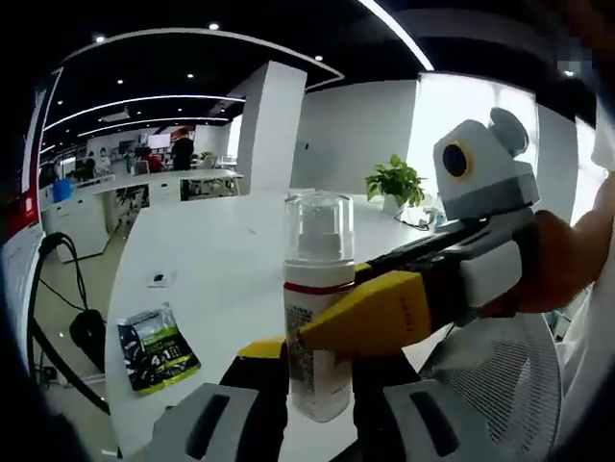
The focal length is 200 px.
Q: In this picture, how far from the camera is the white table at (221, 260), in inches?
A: The depth is 17.8 inches.
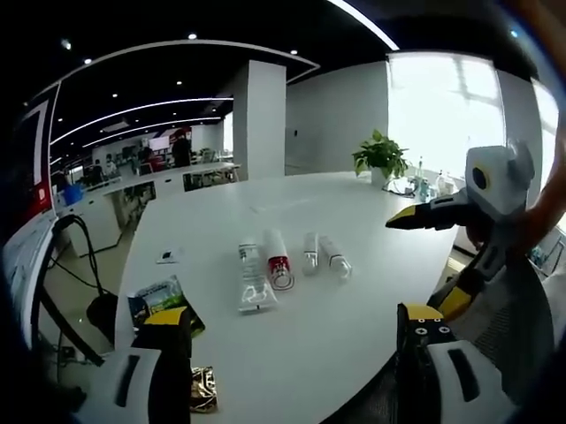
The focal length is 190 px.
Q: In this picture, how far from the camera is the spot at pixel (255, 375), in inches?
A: The depth is 5.9 inches.
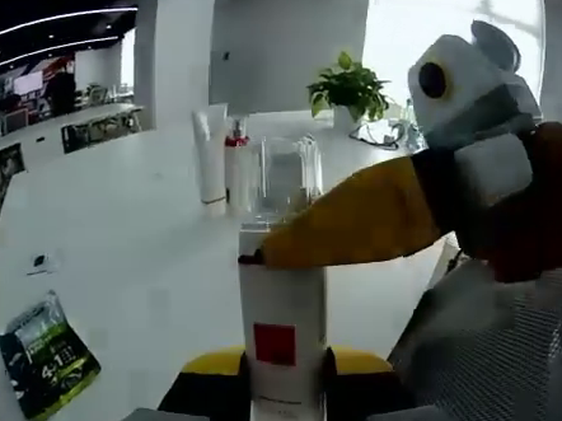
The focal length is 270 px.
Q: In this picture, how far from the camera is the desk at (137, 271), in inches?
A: The depth is 12.2 inches.
